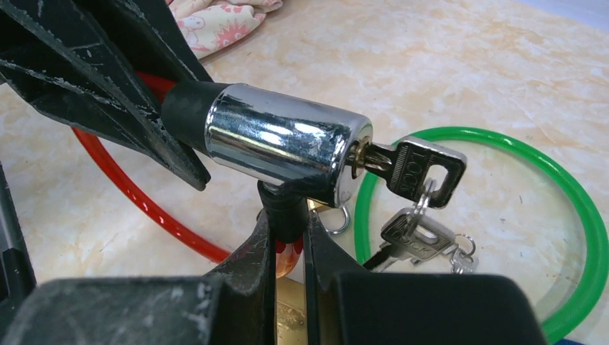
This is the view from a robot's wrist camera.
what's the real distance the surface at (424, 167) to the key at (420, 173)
0.2 cm.
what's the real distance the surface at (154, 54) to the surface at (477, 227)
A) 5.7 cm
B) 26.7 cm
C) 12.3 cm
B)
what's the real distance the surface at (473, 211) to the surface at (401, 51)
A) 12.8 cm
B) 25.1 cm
B)
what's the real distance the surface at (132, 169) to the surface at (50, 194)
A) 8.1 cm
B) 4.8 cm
A)
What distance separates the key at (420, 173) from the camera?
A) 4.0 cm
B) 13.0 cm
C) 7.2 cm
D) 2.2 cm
C)
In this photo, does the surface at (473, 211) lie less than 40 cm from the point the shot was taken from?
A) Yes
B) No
A)
